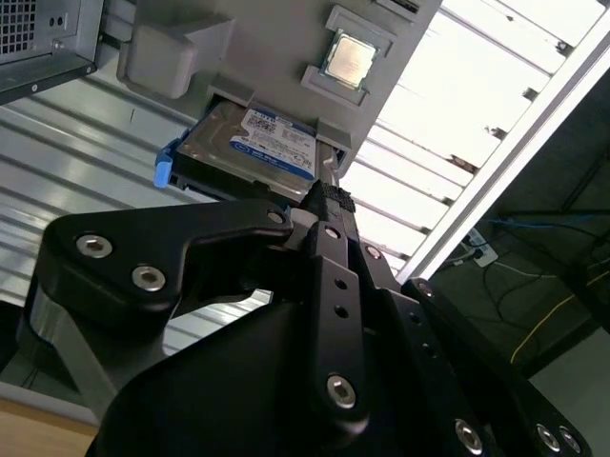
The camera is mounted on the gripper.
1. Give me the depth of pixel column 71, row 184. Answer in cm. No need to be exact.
roughly 39 centimeters
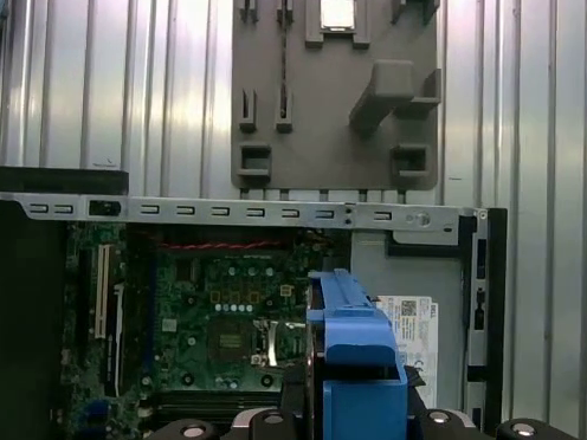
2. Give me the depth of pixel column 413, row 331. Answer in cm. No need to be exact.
roughly 31 centimeters
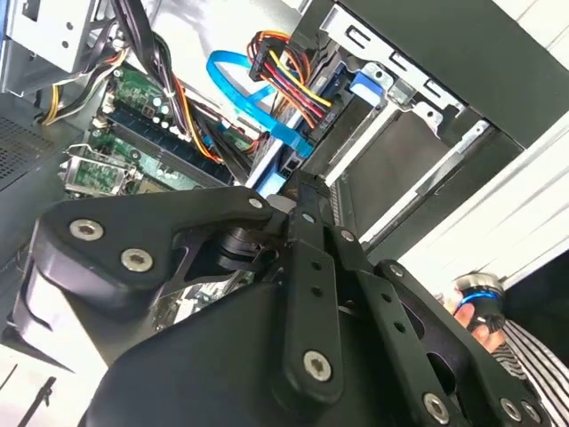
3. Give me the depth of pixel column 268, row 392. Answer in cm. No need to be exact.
roughly 6 centimeters
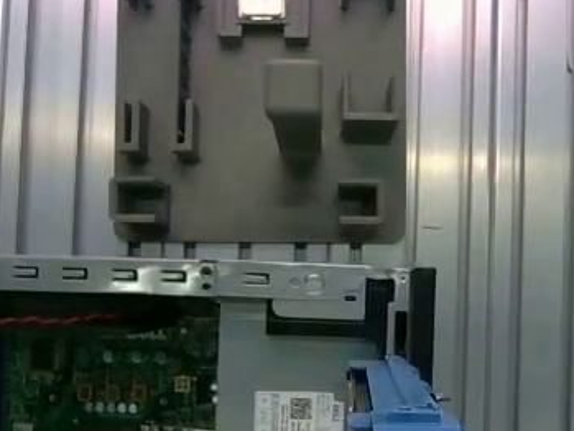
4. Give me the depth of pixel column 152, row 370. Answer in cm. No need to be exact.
roughly 45 centimeters
